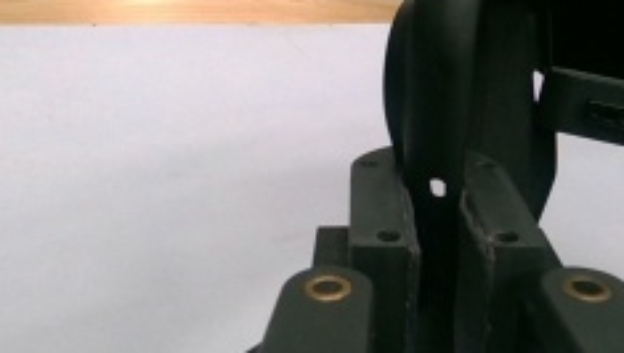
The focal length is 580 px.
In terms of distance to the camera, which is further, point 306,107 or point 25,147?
point 306,107

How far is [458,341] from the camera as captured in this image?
91mm

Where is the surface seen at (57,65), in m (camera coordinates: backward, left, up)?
(-0.364, 0.154, 0.068)

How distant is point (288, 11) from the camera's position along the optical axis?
55.8cm

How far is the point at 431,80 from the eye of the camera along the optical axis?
90mm

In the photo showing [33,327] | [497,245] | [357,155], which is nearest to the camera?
[497,245]

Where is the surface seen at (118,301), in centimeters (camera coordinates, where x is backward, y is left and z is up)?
(-25.3, 8.1, -5.3)

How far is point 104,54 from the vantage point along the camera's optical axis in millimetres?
385

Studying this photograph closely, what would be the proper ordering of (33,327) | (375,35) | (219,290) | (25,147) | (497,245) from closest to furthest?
1. (497,245)
2. (33,327)
3. (219,290)
4. (25,147)
5. (375,35)

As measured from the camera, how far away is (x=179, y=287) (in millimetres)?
265

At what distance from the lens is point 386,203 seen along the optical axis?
0.091m

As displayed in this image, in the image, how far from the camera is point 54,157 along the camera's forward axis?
1.002 ft

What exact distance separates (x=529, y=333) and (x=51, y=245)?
0.239 metres

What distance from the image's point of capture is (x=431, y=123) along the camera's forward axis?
0.299 ft

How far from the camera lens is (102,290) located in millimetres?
254

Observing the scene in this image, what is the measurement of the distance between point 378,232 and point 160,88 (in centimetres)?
31.5

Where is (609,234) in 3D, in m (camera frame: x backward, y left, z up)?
(-0.382, -0.206, -0.041)

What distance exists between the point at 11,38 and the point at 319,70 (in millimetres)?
206

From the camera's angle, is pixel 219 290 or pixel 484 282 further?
pixel 219 290

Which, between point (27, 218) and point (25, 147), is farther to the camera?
point (25, 147)

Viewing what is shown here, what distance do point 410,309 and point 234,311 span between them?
19.3 centimetres

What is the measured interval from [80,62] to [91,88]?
2.8cm
